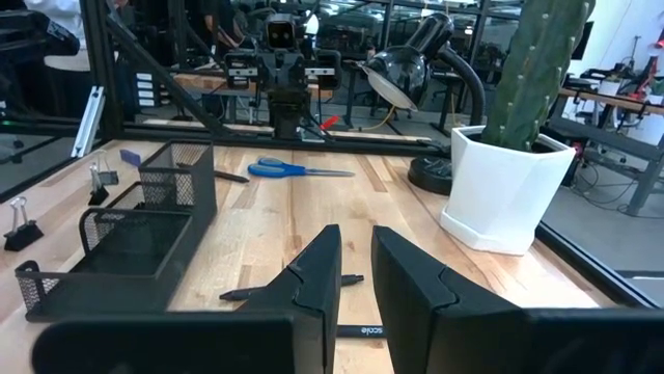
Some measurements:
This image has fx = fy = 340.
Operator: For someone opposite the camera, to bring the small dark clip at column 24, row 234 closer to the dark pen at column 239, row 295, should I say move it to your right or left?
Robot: left
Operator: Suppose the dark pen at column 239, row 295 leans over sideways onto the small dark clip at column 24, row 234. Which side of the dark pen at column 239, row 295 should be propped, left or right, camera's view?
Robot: left
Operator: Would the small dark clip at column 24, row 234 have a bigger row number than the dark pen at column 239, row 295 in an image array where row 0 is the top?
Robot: no
